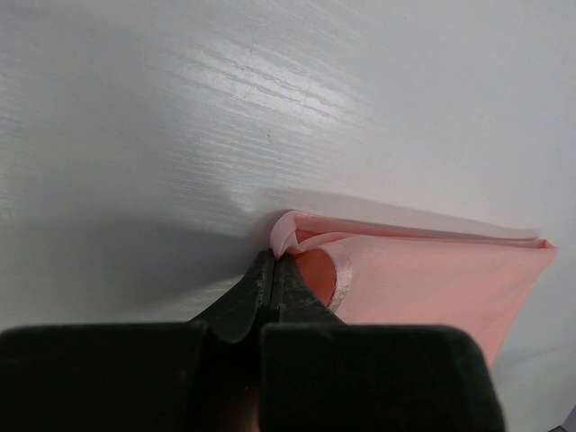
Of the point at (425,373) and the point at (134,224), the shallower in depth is the point at (425,373).
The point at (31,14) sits 9 cm from the camera.
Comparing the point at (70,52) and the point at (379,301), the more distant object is the point at (379,301).
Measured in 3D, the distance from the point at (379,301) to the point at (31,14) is 18 cm.
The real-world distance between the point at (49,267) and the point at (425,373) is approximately 12 cm.
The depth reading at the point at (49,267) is 11 cm.
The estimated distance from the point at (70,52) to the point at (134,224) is 5 cm.
